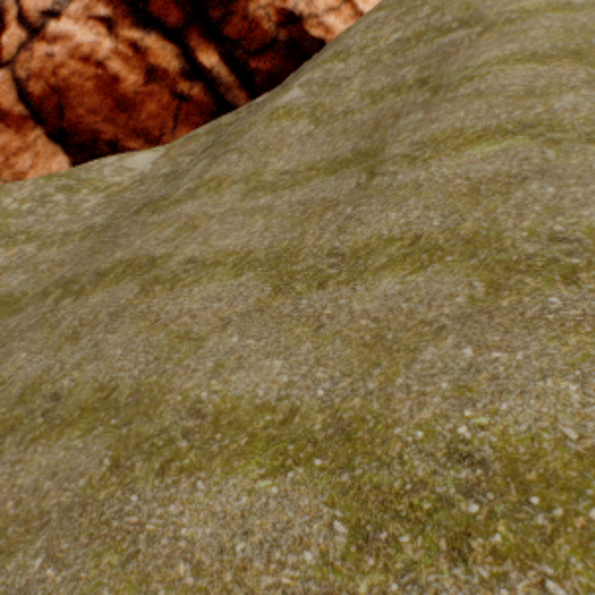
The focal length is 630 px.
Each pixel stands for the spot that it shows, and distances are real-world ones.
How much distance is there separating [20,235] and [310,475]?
58.9ft

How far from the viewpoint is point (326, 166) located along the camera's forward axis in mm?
11782

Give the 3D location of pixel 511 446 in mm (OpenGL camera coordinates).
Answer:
(1522, -1047, -4551)

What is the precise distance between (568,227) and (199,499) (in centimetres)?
469

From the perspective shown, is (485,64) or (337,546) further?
(485,64)

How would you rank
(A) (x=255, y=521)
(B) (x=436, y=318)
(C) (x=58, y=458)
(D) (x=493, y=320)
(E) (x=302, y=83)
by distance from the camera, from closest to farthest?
1. (A) (x=255, y=521)
2. (D) (x=493, y=320)
3. (B) (x=436, y=318)
4. (C) (x=58, y=458)
5. (E) (x=302, y=83)

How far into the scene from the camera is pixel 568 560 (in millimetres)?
3698

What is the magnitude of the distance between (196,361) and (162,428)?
1149 mm

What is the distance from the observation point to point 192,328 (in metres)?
8.48

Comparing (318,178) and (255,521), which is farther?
(318,178)

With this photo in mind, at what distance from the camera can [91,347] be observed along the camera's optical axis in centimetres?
948

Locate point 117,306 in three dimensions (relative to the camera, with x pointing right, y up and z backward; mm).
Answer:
(-2967, -120, -10374)

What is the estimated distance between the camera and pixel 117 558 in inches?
206

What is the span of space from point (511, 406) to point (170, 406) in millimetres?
3705

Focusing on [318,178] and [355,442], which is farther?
[318,178]

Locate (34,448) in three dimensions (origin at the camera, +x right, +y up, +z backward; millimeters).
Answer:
(-3182, -1801, -7702)

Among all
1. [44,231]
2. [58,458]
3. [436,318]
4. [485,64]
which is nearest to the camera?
[436,318]

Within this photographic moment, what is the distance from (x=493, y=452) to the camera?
4.57 m

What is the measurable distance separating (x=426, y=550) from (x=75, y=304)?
361 inches

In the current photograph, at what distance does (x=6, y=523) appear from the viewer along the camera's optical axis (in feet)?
21.6

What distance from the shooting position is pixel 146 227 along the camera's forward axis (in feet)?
44.4

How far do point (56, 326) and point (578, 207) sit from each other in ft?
28.5

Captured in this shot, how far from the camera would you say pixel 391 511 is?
453cm
